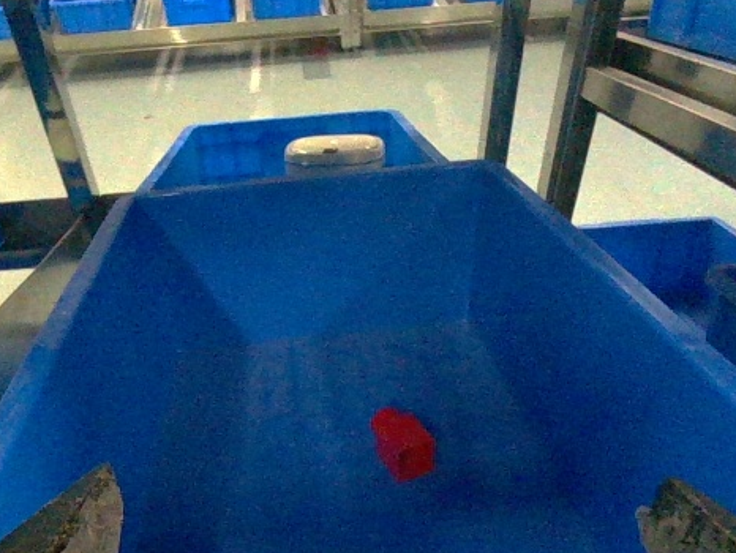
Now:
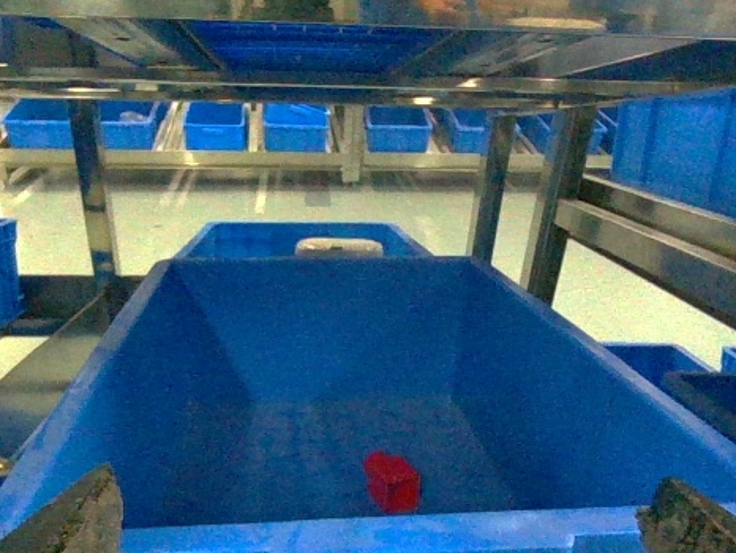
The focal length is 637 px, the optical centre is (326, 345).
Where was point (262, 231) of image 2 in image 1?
[250, 132]
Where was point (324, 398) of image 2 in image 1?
[326, 333]
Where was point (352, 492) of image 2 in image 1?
[360, 452]
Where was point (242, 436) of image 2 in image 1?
[236, 389]
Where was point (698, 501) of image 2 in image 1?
on the gripper
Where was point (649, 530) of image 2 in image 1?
on the gripper
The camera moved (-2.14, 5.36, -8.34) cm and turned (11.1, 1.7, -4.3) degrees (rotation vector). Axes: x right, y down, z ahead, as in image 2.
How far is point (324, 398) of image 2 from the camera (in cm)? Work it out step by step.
Match in image 1: (326, 333)
Lens distortion: small
Without the rotation = (326, 333) rotated by (-11.1, -1.7, 4.3) degrees = (303, 457)
Disparity in y = 457 - 398 = 59 px
Pixels from centre = 457 - 345 = 112 px
Depth = (focal length * move down - pixels from centre * move ahead) / disparity = (637 * 5.36 - 112 * (-8.34)) / 59 = (3414.32 - (-934.08)) / 59 = 4348.4 / 59 = 73.7 cm
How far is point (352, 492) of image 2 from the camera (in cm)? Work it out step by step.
Match in image 1: (360, 452)
Lens distortion: small
Without the rotation = (360, 452) rotated by (-11.1, -1.7, 4.3) degrees = (329, 586)
Disparity in y = 586 - 492 = 94 px
Pixels from centre = 586 - 345 = 241 px
Depth = (focal length * move down - pixels from centre * move ahead) / disparity = (637 * 5.36 - 241 * (-8.34)) / 94 = (3414.32 - (-2009.94)) / 94 = 5424.26 / 94 = 57.7 cm
